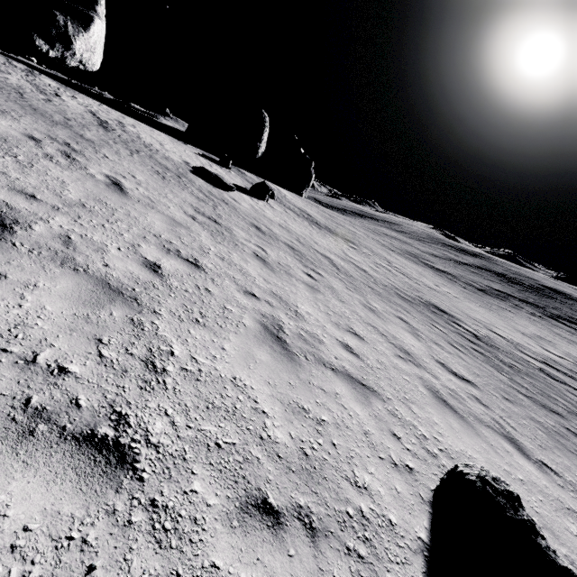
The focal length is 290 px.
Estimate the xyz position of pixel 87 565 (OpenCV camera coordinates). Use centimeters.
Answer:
(-116, 160, 166)

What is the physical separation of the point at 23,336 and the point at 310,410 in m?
3.21

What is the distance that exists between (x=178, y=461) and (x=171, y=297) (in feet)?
8.50

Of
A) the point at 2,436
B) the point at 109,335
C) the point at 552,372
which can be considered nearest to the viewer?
the point at 2,436

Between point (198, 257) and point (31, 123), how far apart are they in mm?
7134

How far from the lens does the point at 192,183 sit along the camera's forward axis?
13000 millimetres

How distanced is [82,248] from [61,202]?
5.42 feet

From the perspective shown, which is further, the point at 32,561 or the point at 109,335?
the point at 109,335

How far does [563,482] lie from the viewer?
576 centimetres

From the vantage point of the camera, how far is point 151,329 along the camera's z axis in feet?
11.8

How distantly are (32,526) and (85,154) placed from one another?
965 centimetres

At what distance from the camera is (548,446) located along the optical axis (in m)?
6.97

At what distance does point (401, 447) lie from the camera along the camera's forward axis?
4.15m

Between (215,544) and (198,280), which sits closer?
(215,544)

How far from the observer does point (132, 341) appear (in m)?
3.28

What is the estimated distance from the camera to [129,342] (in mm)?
3250

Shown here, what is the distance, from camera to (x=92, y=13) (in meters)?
4.88

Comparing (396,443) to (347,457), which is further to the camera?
(396,443)

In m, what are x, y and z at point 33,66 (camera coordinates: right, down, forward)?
(-16.36, -14.27, 18.53)

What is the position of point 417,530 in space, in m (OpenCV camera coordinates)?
(1.37, 2.56, 3.05)

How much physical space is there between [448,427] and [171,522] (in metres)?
5.16

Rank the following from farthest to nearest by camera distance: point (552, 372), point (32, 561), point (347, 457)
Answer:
point (552, 372)
point (347, 457)
point (32, 561)

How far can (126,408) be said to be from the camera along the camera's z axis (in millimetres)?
2574
